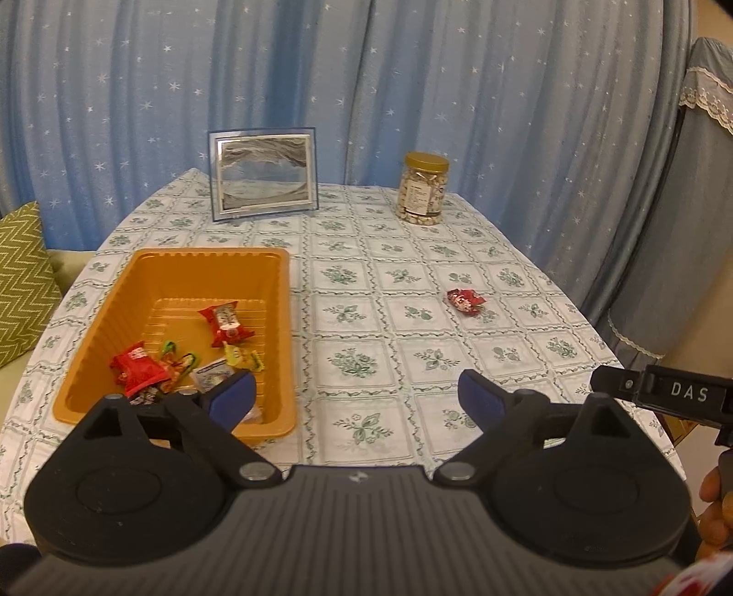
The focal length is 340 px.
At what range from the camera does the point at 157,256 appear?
15.49 inches

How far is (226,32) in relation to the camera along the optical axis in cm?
64.0

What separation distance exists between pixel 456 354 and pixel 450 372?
34 mm

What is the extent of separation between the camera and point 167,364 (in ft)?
0.983

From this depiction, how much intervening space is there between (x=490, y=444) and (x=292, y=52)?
3.166 ft

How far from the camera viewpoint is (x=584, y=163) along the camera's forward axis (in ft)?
3.342

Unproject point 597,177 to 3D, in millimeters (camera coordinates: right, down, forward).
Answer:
(943, -443, 1050)

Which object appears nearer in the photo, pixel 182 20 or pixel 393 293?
pixel 393 293

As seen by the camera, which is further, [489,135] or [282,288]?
[489,135]

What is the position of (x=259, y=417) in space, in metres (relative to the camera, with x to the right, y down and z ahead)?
(-0.088, 0.114, 0.283)

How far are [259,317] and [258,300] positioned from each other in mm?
34

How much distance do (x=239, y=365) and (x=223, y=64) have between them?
0.786 m

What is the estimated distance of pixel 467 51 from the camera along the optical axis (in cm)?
71.9

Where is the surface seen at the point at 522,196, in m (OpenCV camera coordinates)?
(0.555, -0.314, 1.027)

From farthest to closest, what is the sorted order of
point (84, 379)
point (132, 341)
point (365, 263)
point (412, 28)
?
point (412, 28)
point (365, 263)
point (132, 341)
point (84, 379)

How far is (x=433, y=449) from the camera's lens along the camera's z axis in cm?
29.3

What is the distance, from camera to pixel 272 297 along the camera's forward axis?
1.320ft

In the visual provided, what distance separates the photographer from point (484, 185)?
3.414 ft

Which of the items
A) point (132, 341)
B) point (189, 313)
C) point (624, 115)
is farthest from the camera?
point (624, 115)

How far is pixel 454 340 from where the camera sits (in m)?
0.428

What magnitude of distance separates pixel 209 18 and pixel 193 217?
1.766 ft

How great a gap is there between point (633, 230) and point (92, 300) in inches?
65.94
